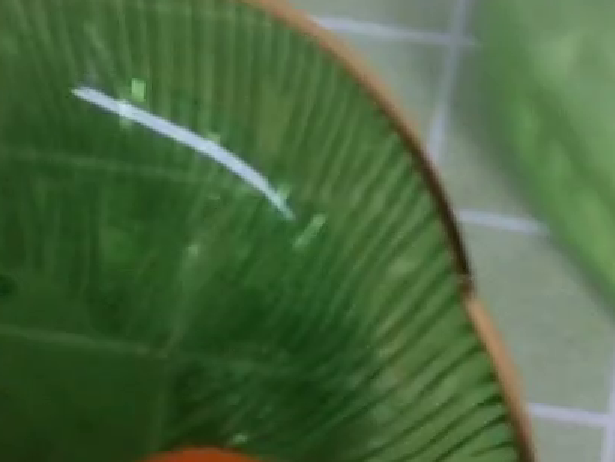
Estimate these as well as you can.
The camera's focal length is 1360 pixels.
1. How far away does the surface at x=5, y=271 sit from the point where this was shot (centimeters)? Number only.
29.7
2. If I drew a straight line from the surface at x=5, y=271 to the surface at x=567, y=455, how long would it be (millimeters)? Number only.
126
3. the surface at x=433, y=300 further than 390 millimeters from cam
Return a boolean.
false
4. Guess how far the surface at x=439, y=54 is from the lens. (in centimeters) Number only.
30.2
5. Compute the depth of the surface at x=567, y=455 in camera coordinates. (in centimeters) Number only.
28.3
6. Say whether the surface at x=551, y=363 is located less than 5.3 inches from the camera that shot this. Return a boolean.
false
